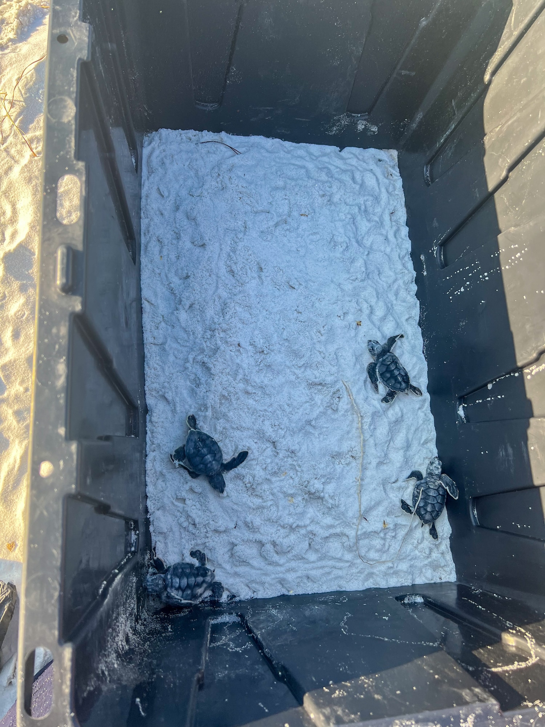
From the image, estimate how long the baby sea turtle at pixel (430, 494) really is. about 7 centimetres
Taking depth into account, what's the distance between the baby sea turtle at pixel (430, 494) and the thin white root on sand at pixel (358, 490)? about 6 centimetres
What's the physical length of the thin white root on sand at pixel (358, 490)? about 15 centimetres
